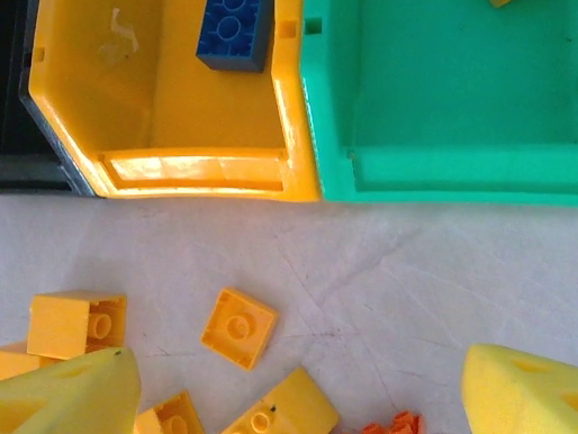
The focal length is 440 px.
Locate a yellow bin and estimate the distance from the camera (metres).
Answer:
[150, 68], 0.254 metres
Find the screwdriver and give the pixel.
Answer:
no screwdriver visible
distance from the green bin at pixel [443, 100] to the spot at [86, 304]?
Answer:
0.210 metres
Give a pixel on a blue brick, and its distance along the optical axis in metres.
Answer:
[236, 7], 0.231 metres
